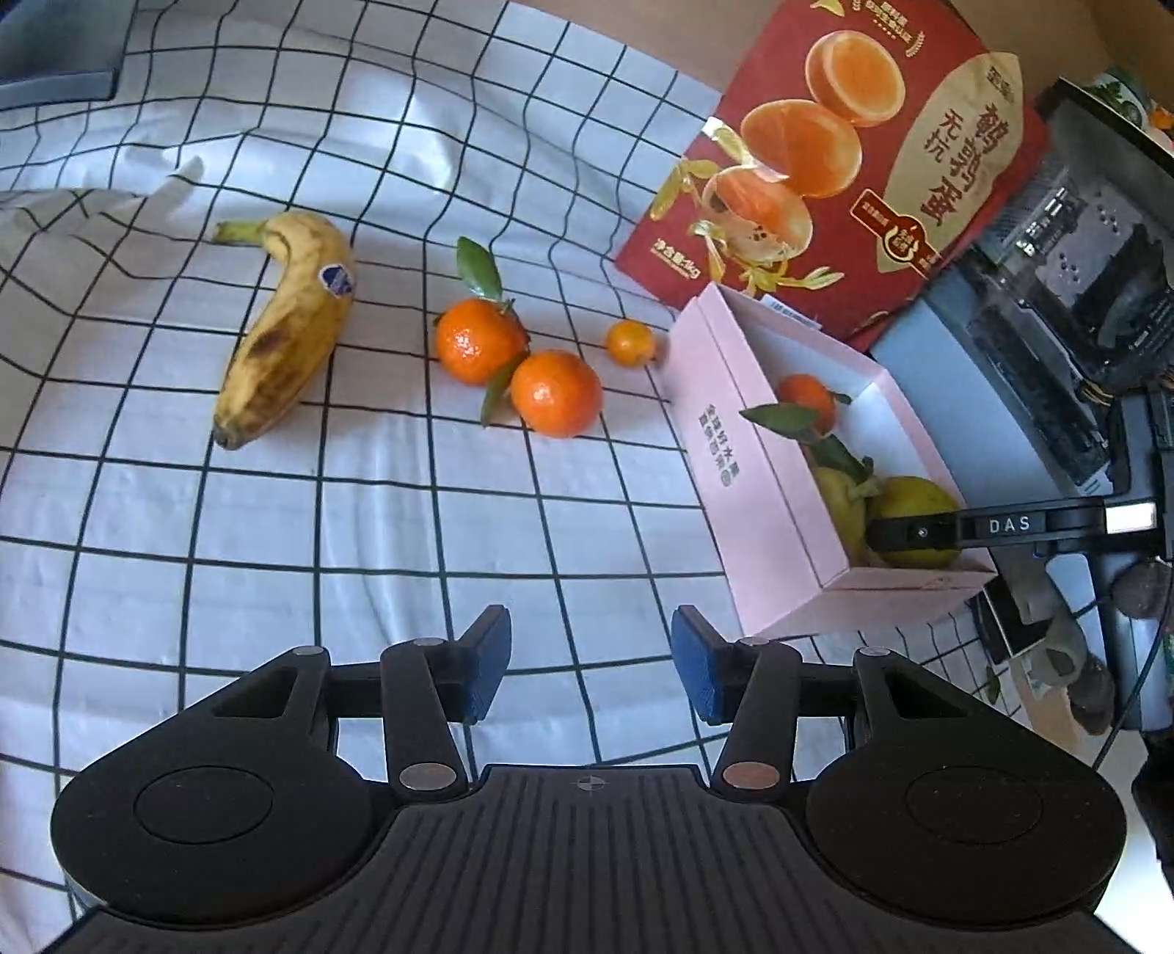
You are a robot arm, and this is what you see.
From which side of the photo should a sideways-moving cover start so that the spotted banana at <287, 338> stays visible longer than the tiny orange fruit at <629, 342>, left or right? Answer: right
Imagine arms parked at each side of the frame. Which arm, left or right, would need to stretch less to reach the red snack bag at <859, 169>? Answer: right
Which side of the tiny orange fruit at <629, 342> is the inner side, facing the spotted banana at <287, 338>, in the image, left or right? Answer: left
